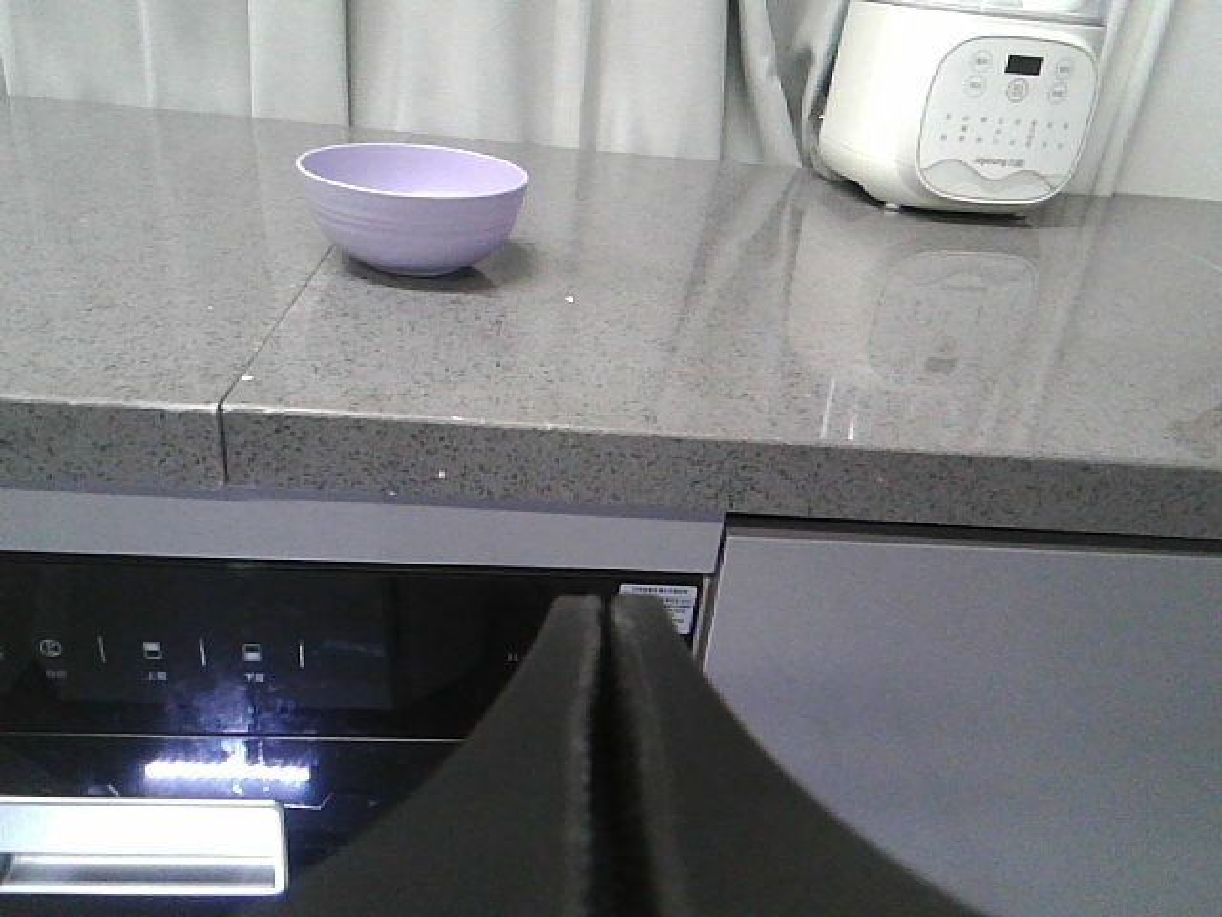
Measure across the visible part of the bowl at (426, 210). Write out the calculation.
Actual span ~ 11.6 cm
Edges: (309, 203), (517, 217)
Apparent span = sqrt((517 - 309)**2 + (217 - 203)**2) = 208 px
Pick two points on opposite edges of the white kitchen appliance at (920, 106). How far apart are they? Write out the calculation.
Actual span ~ 23.1 cm
Edges: (825, 106), (1093, 106)
Apparent span = 1093 - 825 = 268 px
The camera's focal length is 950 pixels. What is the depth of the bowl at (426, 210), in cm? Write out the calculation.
Depth = focal length * actual span / apparent span = 950 * 11.6 / 208 = 53.0 cm
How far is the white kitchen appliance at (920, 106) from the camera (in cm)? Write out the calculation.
Depth = focal length * actual span / apparent span = 950 * 23.1 / 268 = 81.9 cm
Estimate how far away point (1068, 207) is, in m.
0.949
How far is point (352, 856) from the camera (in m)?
0.066
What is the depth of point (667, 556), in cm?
46.8
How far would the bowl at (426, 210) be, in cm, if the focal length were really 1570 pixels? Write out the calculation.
Depth = focal length * actual span / apparent span = 1570 * 11.6 / 208 = 87.6 cm
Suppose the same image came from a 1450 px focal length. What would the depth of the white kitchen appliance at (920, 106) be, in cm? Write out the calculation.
Depth = focal length * actual span / apparent span = 1450 * 23.1 / 268 = 125.0 cm
